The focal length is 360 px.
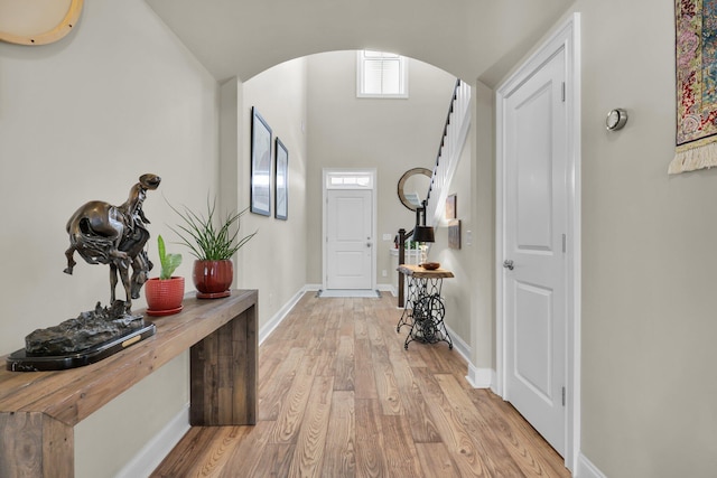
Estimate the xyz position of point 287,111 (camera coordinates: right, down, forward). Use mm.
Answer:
(-984, -1766, 4941)

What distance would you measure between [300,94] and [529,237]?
518cm

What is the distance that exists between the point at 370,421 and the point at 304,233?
477 centimetres

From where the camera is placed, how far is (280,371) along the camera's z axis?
9.11 ft

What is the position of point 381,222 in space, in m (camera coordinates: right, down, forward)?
(0.44, -0.32, 6.77)

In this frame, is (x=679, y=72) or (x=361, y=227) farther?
(x=361, y=227)

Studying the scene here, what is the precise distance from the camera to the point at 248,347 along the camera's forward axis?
6.36 feet

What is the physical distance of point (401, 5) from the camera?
185cm

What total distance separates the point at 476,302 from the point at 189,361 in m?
1.87

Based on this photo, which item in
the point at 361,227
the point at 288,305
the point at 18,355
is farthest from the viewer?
the point at 361,227

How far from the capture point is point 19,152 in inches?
40.4

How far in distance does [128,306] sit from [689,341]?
173 centimetres

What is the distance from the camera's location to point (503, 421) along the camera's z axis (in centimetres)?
205

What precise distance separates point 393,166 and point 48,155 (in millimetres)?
6052

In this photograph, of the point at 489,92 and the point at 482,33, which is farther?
the point at 489,92

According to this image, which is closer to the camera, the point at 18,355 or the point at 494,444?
the point at 18,355

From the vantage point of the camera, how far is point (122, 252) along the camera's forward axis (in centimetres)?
106

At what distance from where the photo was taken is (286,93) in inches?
192

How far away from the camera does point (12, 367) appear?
2.60 feet

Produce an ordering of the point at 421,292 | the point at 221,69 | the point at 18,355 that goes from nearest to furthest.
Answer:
the point at 18,355
the point at 221,69
the point at 421,292

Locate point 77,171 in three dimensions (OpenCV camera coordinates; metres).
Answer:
(-0.96, -0.23, 1.23)

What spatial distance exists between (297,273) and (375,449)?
4202 mm

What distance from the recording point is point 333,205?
678cm
